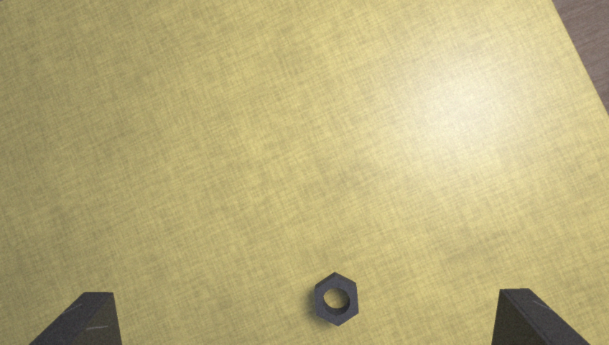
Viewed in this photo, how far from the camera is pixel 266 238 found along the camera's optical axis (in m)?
0.310

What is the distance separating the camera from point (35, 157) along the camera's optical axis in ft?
1.082

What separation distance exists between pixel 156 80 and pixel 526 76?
0.978 feet

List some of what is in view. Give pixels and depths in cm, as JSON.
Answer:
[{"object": "nut", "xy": [332, 312], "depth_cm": 29.2}]

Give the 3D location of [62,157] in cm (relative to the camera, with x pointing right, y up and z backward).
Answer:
(-20.6, 1.3, -32.8)

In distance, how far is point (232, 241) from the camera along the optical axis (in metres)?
0.313

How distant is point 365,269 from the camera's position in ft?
0.993

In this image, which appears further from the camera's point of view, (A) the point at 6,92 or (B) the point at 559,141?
(A) the point at 6,92

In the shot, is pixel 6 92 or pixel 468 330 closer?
pixel 468 330

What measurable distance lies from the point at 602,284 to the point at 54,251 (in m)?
0.438

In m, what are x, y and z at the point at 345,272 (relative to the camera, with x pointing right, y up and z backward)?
(0.032, -0.079, -0.304)

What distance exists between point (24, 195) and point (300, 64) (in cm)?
26.1

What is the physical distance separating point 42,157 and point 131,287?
0.447 feet

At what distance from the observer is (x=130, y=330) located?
31.7cm

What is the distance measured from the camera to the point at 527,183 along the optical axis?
0.295 meters

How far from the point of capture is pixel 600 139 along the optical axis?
292 mm

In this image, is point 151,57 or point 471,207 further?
point 151,57

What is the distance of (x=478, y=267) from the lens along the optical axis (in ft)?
0.970
